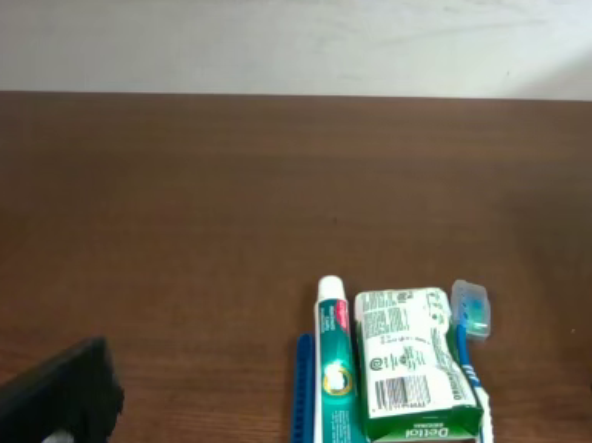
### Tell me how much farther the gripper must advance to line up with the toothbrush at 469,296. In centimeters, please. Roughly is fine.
19 centimeters.

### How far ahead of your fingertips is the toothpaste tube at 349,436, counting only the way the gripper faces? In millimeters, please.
90 millimeters.

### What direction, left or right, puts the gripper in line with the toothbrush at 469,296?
Right.

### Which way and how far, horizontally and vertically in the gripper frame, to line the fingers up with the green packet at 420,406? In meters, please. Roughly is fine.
Right by 0.03 meters, down by 0.12 meters.

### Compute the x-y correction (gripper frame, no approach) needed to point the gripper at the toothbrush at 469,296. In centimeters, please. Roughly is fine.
Right by 7 centimeters, down by 13 centimeters.

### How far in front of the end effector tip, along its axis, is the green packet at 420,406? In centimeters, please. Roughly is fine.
9 centimeters.

